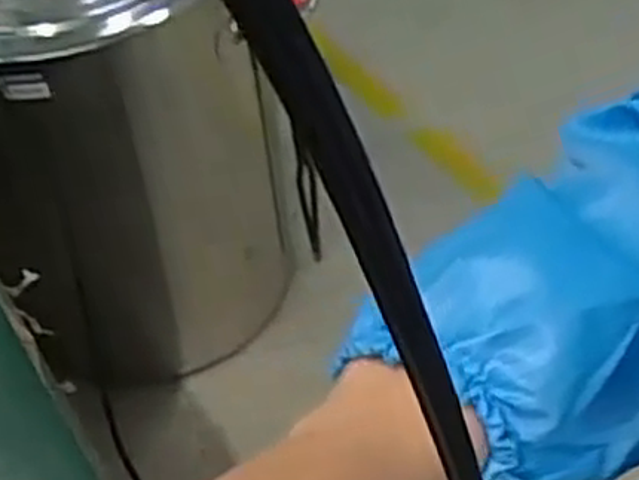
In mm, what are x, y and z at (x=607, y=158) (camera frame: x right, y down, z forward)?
(110, -31, 392)

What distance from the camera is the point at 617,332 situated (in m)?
0.299

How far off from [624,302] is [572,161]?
4.41 inches

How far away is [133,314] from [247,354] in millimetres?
156

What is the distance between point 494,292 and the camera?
0.997 feet

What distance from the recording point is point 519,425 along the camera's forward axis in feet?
0.953

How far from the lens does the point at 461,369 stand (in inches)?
11.39

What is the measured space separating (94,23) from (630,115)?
59.4 cm

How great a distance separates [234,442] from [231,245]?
0.845ft

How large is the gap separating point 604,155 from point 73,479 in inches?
9.24

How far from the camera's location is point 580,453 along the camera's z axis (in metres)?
0.311

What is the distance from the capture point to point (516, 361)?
290 millimetres

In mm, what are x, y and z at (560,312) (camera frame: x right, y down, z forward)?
(69, 21, 292)

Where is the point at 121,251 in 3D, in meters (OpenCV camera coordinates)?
(-0.230, 0.015, 1.164)

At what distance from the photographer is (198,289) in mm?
1285

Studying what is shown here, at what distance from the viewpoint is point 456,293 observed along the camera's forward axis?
309mm

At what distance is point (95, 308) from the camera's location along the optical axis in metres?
1.198
